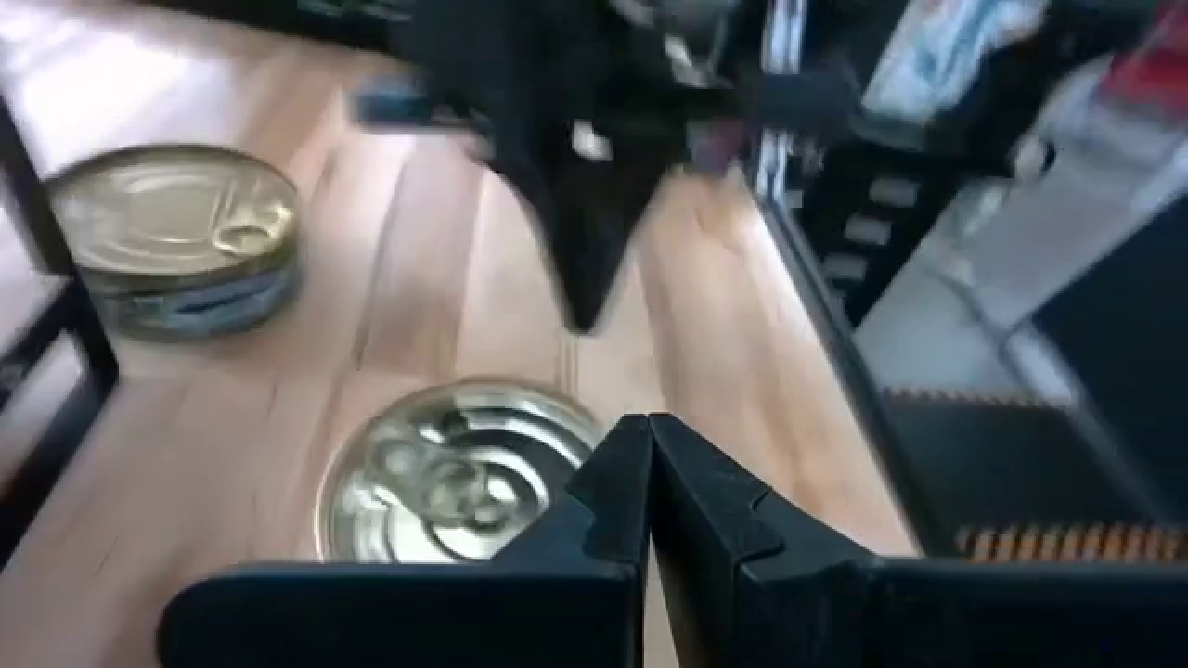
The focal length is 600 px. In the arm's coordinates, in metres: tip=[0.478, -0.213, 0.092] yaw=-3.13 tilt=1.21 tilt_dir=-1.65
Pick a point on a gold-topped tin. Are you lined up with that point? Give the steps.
Gold-topped tin: pixel (179, 214)
Going straight down, the gripper lands at: (550, 654)
Error right in the picture ≈ -0.156 m
Error up in the picture ≈ 0.125 m
Picture right, in the arm's axes = (cos(yaw), sin(yaw)) = (cos(-3.13), sin(-3.13)) = (-1.000, -0.012)
Picture up, in the arm's axes = (-sin(yaw), cos(yaw)) = (0.012, -1.000)
Move = error right * picture right + error up * picture up = -0.156 * (-1.000, -0.012) + 0.125 * (0.012, -1.000) = (0.158, -0.123) m
New position = tip + move = (0.478, -0.213) + (0.158, -0.123) = (0.636, -0.336) m
Distance to move = sqrt(0.158^2 + (-0.123)^2) = 0.200 m
Lined up (within 0.02 m)? 0.200 >= 0.02, so no
